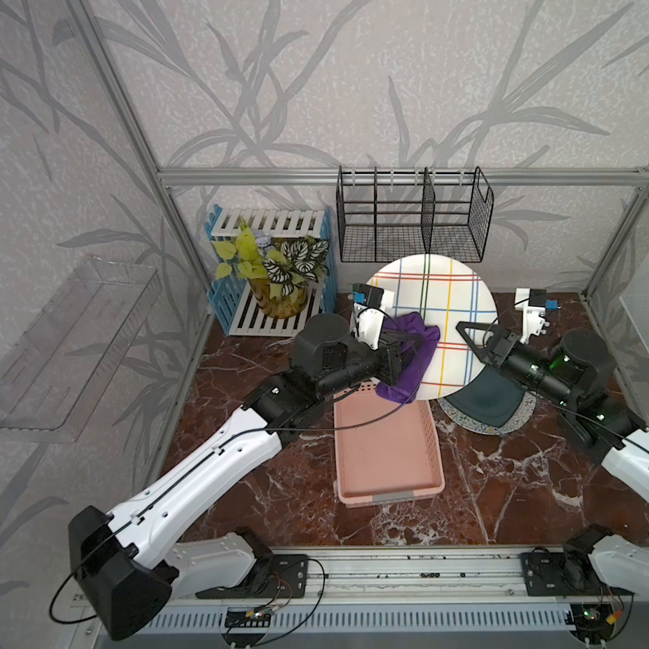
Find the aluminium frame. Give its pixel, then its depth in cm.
(410, 175), 93.8 cm
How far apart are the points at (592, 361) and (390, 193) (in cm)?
69.3
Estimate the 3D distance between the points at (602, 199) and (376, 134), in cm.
61.0
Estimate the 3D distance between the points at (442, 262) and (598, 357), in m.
0.297
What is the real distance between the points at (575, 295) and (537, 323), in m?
0.714
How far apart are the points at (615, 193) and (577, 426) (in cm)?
75.9
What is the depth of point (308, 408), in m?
0.507
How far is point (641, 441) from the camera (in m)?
0.502
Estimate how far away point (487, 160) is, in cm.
95.8
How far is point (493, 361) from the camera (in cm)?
58.6
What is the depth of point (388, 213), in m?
1.072
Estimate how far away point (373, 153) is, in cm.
94.0
